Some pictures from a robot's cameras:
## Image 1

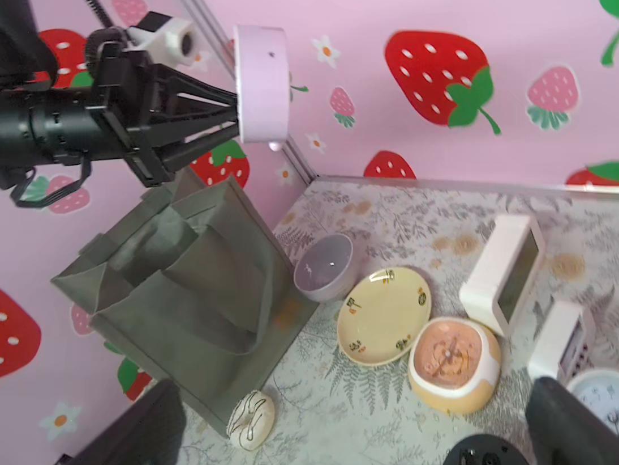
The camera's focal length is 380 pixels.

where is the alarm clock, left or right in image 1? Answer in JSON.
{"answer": "right"}

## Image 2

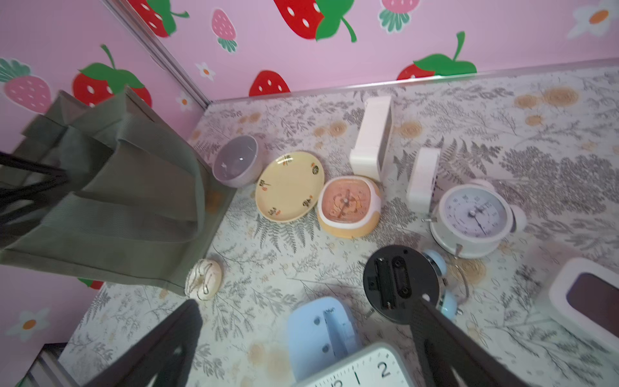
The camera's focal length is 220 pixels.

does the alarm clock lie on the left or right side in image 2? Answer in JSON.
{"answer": "right"}

